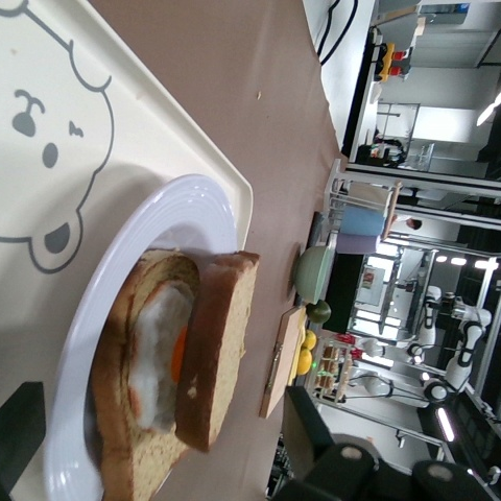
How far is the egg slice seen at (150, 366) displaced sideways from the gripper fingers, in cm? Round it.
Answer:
I'd say 1cm left.
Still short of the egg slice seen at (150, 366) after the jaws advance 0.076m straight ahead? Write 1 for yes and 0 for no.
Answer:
0
